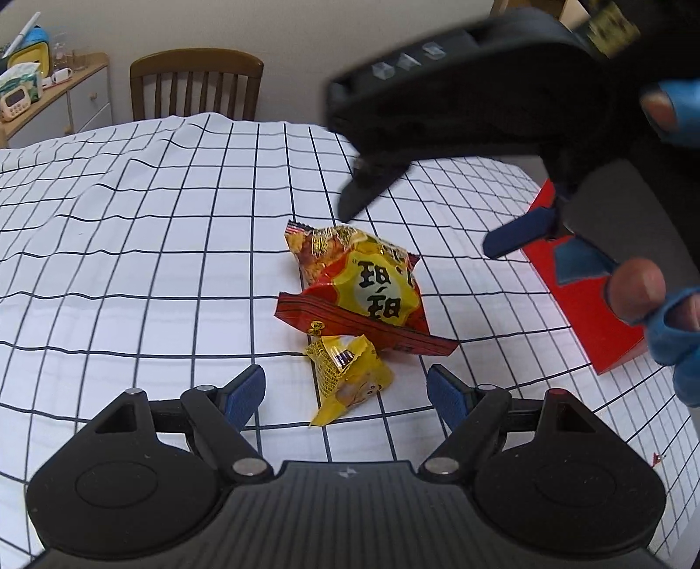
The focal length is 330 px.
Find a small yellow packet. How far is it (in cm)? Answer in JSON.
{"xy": [345, 376], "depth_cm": 16.0}
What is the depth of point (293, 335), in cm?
21.2
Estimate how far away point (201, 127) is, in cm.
36.7
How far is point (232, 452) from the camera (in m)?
0.06
